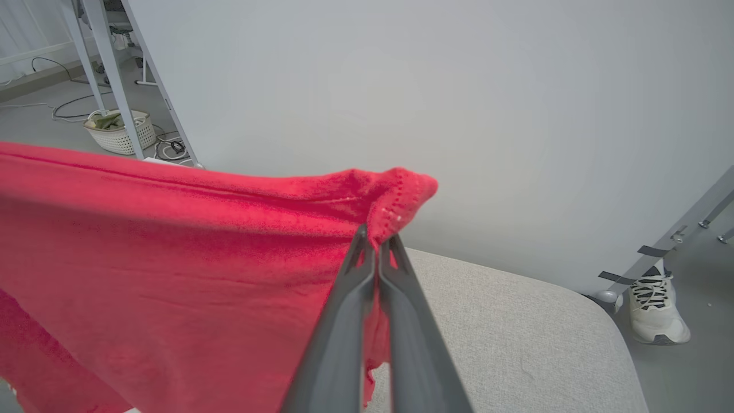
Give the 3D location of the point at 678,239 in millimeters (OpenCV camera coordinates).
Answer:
(553, 61, 467)

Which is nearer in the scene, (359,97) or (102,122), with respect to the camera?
(359,97)

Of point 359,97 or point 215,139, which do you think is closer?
point 359,97

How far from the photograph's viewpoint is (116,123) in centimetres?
140.2

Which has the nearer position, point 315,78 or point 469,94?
point 469,94

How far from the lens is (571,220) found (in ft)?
1.739

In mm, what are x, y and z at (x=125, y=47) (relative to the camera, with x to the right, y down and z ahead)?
(-1993, -1308, 2232)

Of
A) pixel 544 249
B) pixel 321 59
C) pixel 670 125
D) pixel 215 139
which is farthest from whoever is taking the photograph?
pixel 215 139

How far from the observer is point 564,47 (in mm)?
374

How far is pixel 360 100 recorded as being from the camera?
550 millimetres

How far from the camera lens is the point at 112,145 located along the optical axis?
137.7 cm

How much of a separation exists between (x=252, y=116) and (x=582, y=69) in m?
0.666

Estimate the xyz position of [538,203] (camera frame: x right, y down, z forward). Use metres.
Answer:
(0.335, -0.002, 0.537)

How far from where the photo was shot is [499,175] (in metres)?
0.533

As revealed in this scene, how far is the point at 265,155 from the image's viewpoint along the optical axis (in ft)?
2.531

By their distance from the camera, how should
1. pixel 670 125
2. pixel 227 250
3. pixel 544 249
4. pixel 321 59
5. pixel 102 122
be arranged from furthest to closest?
1. pixel 102 122
2. pixel 544 249
3. pixel 321 59
4. pixel 670 125
5. pixel 227 250

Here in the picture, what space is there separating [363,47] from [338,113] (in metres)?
0.144

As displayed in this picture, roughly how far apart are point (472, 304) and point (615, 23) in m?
0.423

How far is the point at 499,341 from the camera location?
0.387m

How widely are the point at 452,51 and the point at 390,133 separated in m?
0.186

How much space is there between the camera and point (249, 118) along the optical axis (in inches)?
27.74

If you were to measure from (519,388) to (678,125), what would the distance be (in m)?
0.424

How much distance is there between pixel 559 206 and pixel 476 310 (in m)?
0.270
